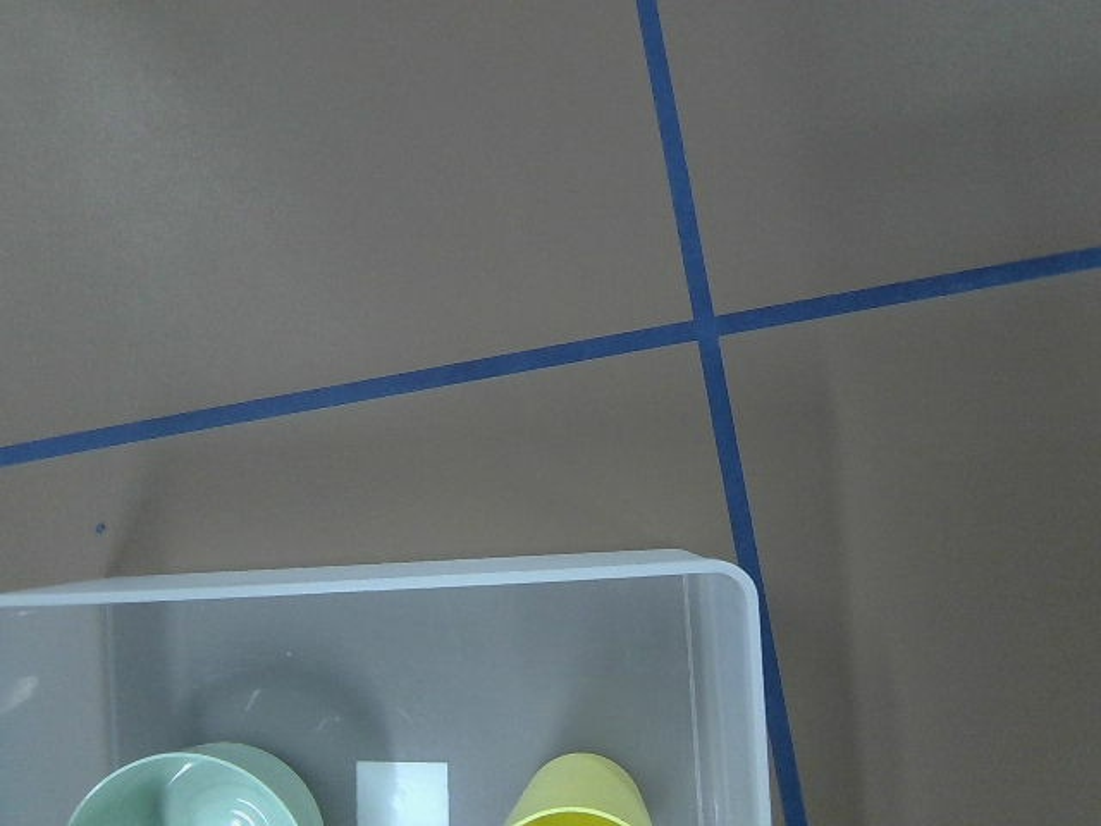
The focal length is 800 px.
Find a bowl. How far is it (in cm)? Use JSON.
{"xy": [190, 792], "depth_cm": 39.3}
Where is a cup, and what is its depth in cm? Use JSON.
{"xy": [578, 795], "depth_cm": 31.8}
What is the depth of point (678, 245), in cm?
38.6
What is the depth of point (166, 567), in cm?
40.0
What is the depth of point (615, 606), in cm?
38.2
